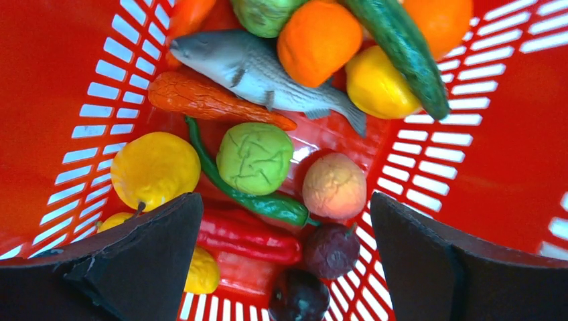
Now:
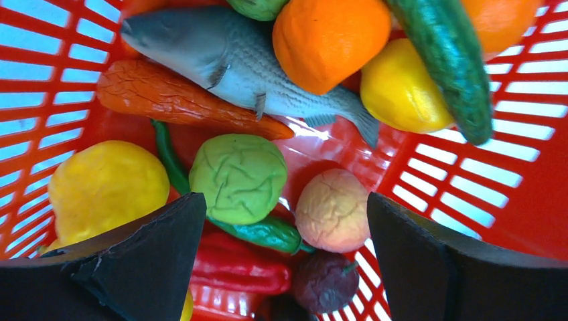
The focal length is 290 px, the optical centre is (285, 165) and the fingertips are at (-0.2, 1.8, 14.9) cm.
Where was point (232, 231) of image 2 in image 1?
[250, 206]
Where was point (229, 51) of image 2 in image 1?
[246, 59]
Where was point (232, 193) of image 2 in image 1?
[252, 162]
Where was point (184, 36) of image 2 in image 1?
[215, 49]
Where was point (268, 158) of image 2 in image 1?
[279, 137]
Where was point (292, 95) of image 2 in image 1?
[294, 92]
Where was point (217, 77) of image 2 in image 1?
[237, 78]
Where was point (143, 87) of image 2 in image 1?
[183, 89]
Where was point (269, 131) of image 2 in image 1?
[277, 123]
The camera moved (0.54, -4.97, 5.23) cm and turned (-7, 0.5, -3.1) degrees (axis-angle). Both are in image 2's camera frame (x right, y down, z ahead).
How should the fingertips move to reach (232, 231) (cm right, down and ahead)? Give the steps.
Same point in image 1: (250, 206)
Lens distortion: small
Without the rotation = (250, 206) rotated by (7, -0.5, 3.1) degrees = (247, 168)
Disparity in y = 168 - 231 = -63 px
Pixels from centre = 168 - 165 = 3 px
Depth = (focal length * move down - pixels from centre * move ahead) / disparity = (290 * (-4.97) - 3 * 5.23) / (-63) = (-1441.3 - 15.69) / (-63) = -1456.99 / (-63) = 23.1 cm
Right of the camera = (x - centre x) * depth / focal length = (232 - 285) * 23.1 / 290 = -4.2 cm
Down from the camera = (y - centre y) * depth / focal length = (231 - 165) * 23.1 / 290 = 5.3 cm
From the fingertips = (right, down, depth) - fingertips = (-4.2, 5.3, 23.1) - (-0.2, 1.8, 14.9) = (-4.0, 3.5, 8.2) cm
Between the fingers? no
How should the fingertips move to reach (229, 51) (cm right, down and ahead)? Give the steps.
Same point in image 1: (246, 59)
Lens distortion: small
Without the rotation = (246, 59) rotated by (7, -0.5, 3.1) degrees = (248, 14)
Disparity in y = 14 - 51 = -37 px
Pixels from centre = 14 - 165 = -151 px
Depth = (focal length * move down - pixels from centre * move ahead) / disparity = (290 * (-4.97) - (-151) * 5.23) / (-37) = (-1441.3 - (-789.73)) / (-37) = -651.57 / (-37) = 17.6 cm
Right of the camera = (x - centre x) * depth / focal length = (229 - 285) * 17.6 / 290 = -3.4 cm
Down from the camera = (y - centre y) * depth / focal length = (51 - 165) * 17.6 / 290 = -6.9 cm
From the fingertips = (right, down, depth) - fingertips = (-3.4, -6.9, 17.6) - (-0.2, 1.8, 14.9) = (-3.2, -8.7, 2.7) cm
Between the fingers? no
